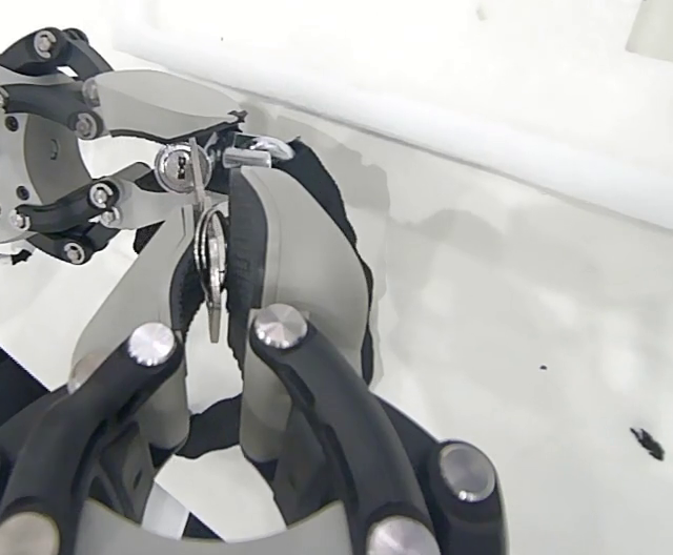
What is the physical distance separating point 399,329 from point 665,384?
0.106m

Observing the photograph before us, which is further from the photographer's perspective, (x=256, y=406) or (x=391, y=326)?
(x=391, y=326)

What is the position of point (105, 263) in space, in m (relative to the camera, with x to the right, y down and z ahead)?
(-0.165, -0.008, 0.337)

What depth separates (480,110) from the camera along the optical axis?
193 mm

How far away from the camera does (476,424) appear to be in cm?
25.5

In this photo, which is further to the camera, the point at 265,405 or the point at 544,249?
the point at 544,249

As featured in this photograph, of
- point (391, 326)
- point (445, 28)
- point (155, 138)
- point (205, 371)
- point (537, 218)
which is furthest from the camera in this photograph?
point (205, 371)

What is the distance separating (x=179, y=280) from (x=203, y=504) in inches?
11.02

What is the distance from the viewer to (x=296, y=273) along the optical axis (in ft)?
0.332

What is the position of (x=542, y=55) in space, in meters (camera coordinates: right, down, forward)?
(0.073, -0.079, 0.183)

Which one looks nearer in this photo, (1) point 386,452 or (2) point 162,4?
(1) point 386,452

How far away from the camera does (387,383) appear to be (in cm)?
26.9

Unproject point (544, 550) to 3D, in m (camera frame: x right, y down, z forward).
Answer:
(0.090, 0.121, 0.255)

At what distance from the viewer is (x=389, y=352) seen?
265mm

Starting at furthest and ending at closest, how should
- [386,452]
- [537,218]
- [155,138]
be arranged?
[537,218], [155,138], [386,452]

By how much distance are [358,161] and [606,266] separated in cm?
11.4

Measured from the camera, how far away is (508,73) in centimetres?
18.8

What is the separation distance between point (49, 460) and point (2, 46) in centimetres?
42.3

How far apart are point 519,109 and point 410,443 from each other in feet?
0.480

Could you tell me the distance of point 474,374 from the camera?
0.823 feet

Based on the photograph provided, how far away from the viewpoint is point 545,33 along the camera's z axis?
18.2 cm

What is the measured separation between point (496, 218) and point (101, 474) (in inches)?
7.83

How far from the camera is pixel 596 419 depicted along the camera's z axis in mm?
235
